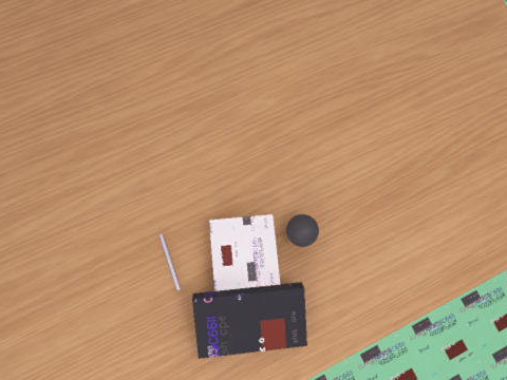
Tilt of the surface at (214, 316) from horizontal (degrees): 23
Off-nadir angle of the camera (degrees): 13
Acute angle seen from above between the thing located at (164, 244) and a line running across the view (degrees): 70
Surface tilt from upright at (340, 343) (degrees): 90
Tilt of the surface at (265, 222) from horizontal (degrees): 0
